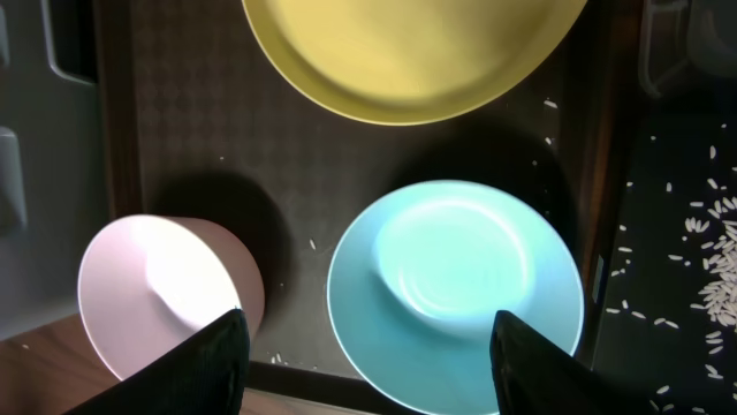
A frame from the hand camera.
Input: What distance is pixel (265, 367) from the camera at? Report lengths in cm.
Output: 26.3 centimetres
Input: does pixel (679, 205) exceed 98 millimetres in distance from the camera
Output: yes
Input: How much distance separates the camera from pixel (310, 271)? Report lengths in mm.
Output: 244 millimetres
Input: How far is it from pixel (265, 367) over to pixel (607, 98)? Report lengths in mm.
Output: 267 millimetres
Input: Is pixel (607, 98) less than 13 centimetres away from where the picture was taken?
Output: no
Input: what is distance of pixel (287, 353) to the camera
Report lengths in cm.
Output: 25.8 centimetres
